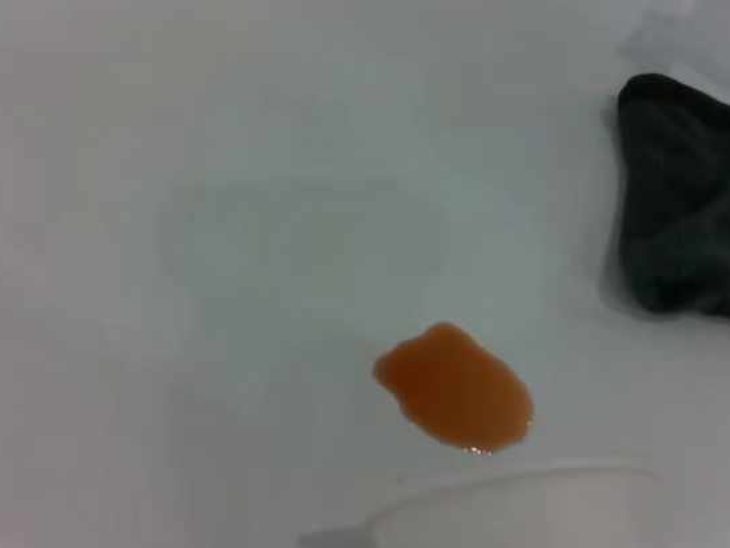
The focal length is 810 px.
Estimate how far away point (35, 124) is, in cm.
29.4
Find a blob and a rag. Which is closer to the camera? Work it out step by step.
Blob: pixel (454, 387), depth ≈ 26.0 cm
Rag: pixel (701, 216), depth ≈ 28.8 cm
Comparison: 26.0 < 28.8
Closer: blob
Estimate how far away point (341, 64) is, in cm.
34.4
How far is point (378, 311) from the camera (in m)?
0.273
